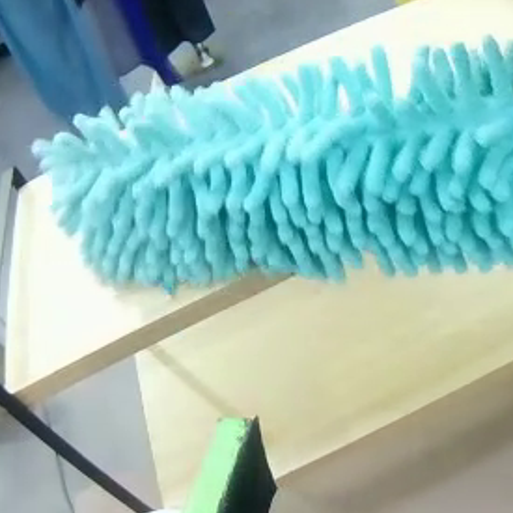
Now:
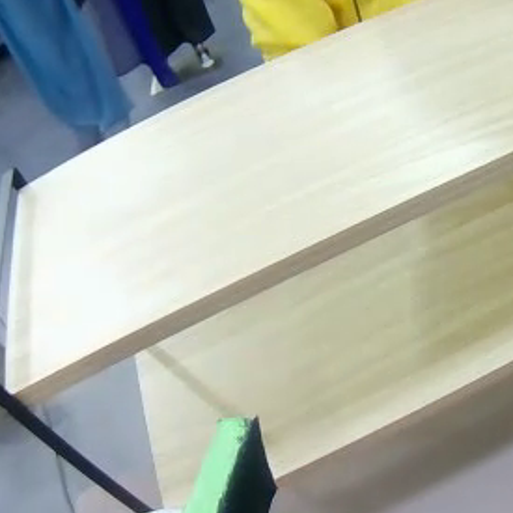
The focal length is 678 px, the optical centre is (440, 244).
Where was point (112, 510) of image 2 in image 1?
[112, 510]
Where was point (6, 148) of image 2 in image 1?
[6, 147]
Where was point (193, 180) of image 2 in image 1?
hidden
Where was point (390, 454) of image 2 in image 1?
[391, 453]
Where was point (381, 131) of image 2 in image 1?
hidden
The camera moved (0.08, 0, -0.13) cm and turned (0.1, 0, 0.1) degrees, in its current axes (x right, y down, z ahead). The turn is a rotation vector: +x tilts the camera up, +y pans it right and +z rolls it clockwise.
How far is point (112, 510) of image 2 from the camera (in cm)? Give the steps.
Same point in image 1: (112, 510)
Lens distortion: too large to triangulate
Estimated depth ≈ 58.7 cm
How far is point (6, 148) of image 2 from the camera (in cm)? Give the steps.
Same point in image 1: (6, 147)
Lens distortion: too large to triangulate
Estimated depth ≈ 272.6 cm
